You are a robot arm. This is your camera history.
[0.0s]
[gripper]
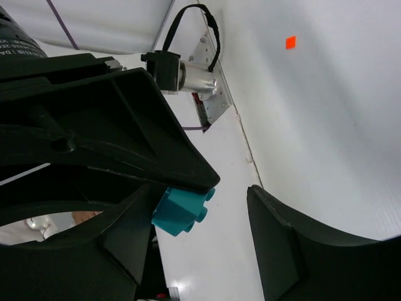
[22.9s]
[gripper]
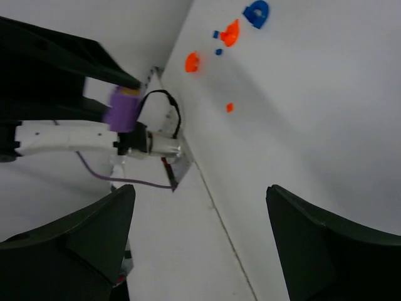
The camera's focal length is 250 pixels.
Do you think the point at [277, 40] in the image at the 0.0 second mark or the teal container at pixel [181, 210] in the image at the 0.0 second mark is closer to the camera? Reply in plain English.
The teal container at pixel [181, 210] in the image at the 0.0 second mark is closer.
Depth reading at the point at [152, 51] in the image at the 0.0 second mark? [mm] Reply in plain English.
Approximately 909 mm.
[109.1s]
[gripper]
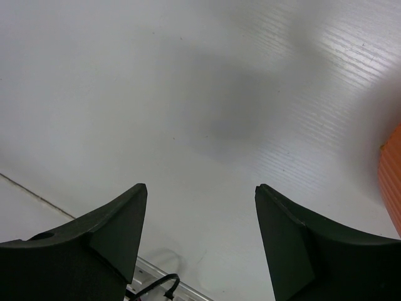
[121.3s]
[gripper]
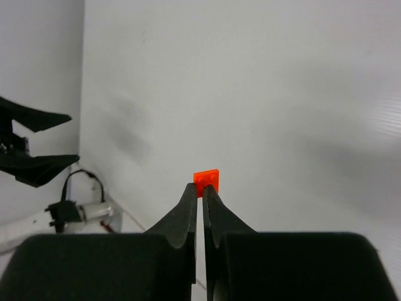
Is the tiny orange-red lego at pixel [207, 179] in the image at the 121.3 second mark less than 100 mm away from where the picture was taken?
No
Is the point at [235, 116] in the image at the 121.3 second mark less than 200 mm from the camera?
No
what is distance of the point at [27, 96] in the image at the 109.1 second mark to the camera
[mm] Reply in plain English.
341 mm, roughly.
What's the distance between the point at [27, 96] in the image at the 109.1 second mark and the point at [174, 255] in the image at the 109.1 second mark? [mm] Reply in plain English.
They're about 314 mm apart.
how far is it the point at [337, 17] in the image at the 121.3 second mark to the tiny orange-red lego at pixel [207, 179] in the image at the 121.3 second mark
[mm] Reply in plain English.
~287 mm
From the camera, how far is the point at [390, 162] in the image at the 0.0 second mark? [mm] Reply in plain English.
I'd say 279 mm.
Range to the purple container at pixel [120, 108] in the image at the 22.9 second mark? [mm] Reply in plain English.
It's 198 mm away.
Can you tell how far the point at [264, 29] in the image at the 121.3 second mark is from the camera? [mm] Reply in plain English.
It's about 367 mm away.
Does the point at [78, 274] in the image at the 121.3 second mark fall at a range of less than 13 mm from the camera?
No
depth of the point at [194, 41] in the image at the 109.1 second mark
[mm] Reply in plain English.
238 mm, roughly.
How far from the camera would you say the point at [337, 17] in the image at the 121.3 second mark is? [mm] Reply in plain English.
It's roughly 299 mm from the lens.
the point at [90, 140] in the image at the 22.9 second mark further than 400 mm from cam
Yes
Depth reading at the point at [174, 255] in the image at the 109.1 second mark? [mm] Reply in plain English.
The point at [174, 255] in the image at the 109.1 second mark sits about 378 mm away.
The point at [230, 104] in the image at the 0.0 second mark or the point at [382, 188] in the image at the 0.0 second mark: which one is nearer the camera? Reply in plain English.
Pretty sure it's the point at [382, 188] in the image at the 0.0 second mark.
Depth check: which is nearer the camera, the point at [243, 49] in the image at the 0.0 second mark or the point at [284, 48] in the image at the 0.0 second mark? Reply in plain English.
The point at [284, 48] in the image at the 0.0 second mark sits closer.
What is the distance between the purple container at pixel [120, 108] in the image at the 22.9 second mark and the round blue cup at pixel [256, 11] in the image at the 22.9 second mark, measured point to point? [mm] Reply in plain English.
approx 374 mm
